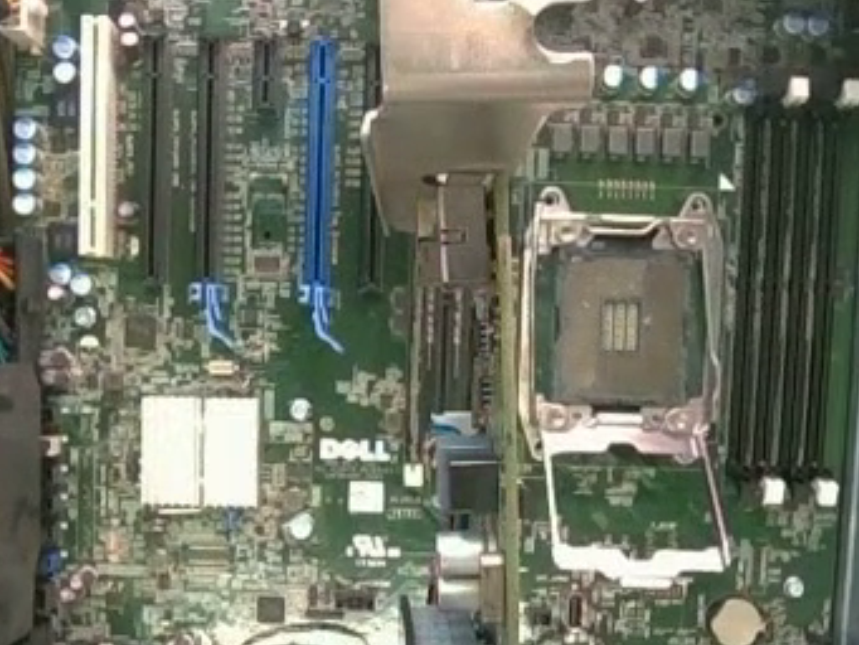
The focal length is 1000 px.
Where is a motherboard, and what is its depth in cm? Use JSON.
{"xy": [235, 442], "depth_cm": 37.3}
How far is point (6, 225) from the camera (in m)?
0.368
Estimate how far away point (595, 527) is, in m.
0.385
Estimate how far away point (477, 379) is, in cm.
37.6
